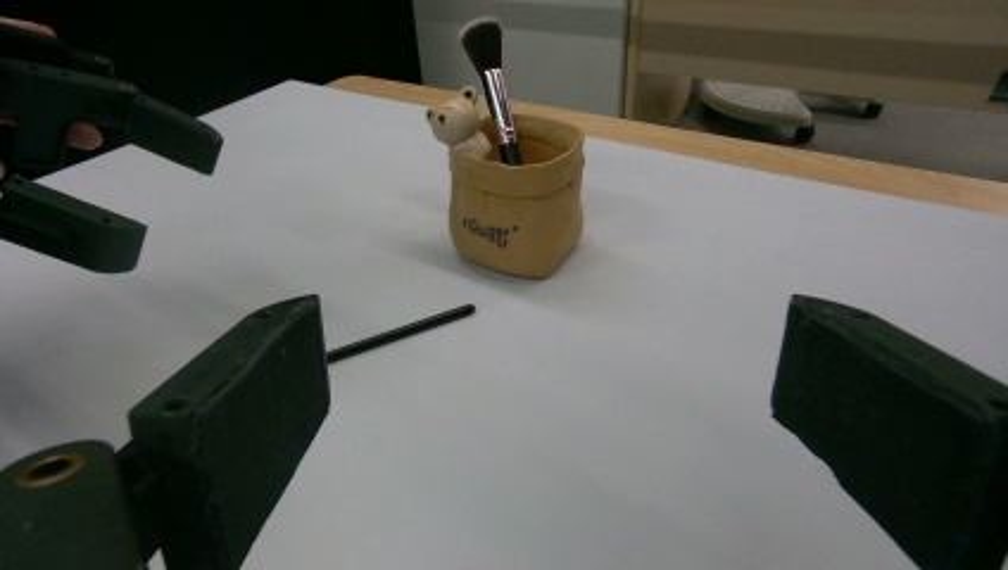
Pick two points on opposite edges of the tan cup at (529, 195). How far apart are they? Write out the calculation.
Physical size ≈ 7.3 cm
Edges: (452, 195), (578, 195)
Size in the image = 578 − 452 = 126 px
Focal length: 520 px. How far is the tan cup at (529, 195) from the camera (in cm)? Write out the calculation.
Depth = focal length × physical size ÷ size in the image = 520 × 7.3 ÷ 126 = 30.1 cm
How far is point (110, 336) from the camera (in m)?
0.31
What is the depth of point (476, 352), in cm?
27.3
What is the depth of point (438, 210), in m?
0.39
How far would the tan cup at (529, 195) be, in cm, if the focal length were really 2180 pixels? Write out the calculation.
Depth = focal length × physical size ÷ size in the image = 2180 × 7.3 ÷ 126 = 126.3 cm
